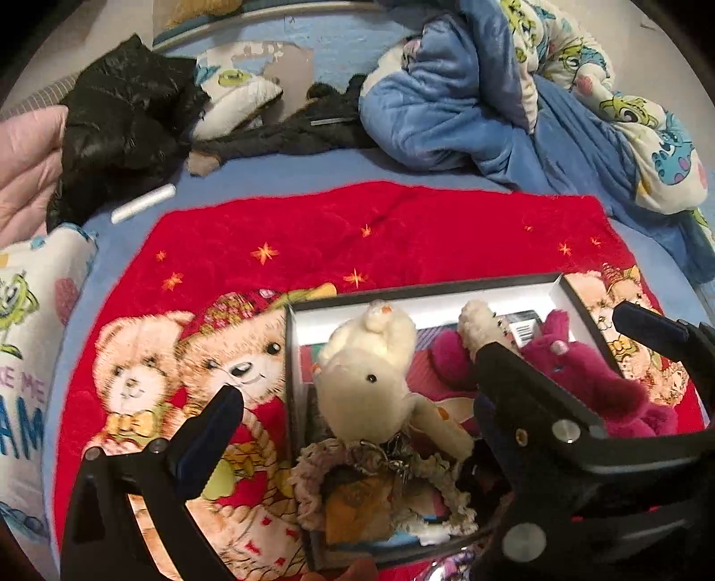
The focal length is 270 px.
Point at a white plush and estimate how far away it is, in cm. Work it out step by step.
Location: (385, 331)
Opposite edges: (332, 333), (416, 340)
Size in the image = √((416 − 332)² + (340 − 333)²) = 84 px
Real size ≈ 5.7 cm
Depth = focal length × real size ÷ size in the image = 270 × 5.7 ÷ 84 = 18.3 cm
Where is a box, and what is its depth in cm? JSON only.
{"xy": [433, 307], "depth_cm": 25.2}
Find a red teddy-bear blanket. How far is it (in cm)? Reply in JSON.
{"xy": [209, 269], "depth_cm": 29.7}
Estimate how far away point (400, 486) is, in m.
0.137
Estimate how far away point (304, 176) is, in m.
0.490
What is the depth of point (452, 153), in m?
0.470
